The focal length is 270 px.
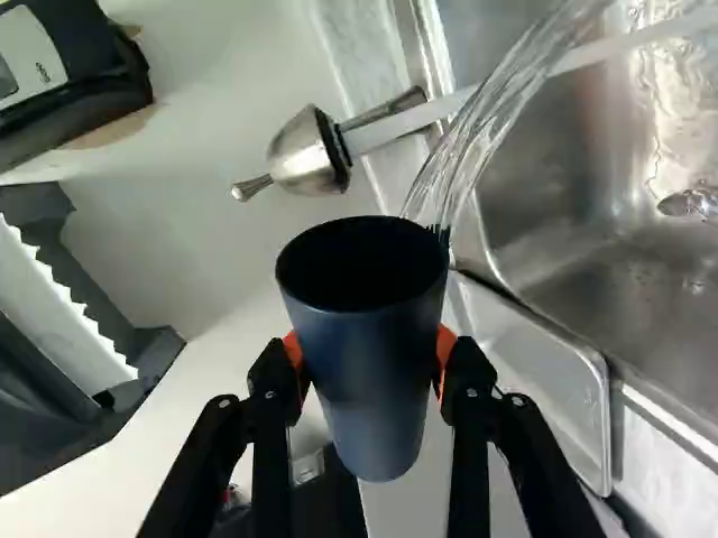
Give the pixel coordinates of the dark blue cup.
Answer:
(366, 370)

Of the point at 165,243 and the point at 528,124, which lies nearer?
the point at 528,124

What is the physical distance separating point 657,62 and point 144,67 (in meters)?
0.611

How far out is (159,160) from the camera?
39.5 cm

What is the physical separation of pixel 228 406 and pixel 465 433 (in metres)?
0.102

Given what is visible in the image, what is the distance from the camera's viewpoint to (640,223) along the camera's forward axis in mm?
344

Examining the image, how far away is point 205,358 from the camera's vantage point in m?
0.521

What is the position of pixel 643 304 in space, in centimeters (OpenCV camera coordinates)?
(28.5, 2.6, 27.5)

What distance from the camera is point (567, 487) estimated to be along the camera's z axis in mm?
87

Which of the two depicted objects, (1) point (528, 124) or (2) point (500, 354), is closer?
(1) point (528, 124)

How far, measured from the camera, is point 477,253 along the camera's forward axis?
0.415 m

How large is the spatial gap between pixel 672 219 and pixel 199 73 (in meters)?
0.644

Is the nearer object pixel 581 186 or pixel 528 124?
pixel 528 124

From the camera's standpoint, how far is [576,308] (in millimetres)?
304

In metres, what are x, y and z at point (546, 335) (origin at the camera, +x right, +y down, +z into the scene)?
(0.186, 0.059, 0.282)

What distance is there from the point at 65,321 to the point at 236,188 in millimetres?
223

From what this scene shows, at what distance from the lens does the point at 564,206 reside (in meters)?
0.373

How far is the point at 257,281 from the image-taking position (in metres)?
0.489
